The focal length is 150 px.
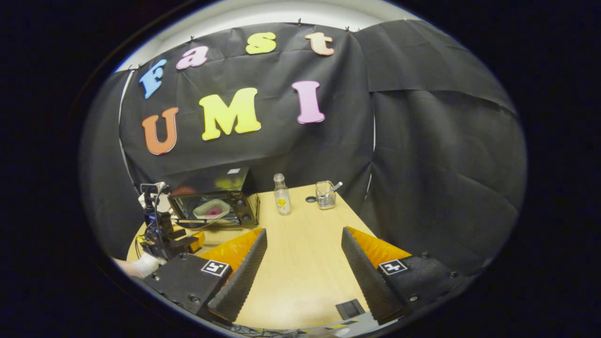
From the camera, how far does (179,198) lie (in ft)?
1.347

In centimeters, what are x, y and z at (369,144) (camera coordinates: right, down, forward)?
(48.2, -23.1, 96.2)

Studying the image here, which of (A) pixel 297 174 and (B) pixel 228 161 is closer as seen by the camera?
(B) pixel 228 161

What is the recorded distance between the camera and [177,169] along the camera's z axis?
696 millimetres

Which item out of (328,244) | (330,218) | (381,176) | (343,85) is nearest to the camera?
(328,244)

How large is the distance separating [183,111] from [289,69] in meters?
0.700

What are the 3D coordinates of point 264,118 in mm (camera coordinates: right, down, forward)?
(-208, -346, 767)

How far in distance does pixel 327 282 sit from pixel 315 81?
105.4 cm

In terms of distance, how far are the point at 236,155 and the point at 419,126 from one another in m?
1.020

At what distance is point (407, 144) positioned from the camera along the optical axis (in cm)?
67.5

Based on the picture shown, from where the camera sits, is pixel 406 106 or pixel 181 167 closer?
pixel 406 106

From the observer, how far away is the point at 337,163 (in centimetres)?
95.7

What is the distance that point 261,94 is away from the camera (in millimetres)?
717

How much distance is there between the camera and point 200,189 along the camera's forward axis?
0.448 m

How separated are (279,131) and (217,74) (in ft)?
1.936

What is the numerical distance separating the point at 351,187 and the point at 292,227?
2.257ft

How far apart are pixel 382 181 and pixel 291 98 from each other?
33.60 inches

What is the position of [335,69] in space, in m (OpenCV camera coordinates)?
(0.217, -0.758, 0.728)

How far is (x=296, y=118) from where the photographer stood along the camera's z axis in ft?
2.648

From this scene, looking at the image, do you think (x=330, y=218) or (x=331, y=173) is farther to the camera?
(x=331, y=173)

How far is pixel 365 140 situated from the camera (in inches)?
37.16

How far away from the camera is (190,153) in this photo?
70.4 centimetres

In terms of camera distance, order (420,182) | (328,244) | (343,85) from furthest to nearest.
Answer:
(343,85) > (420,182) > (328,244)
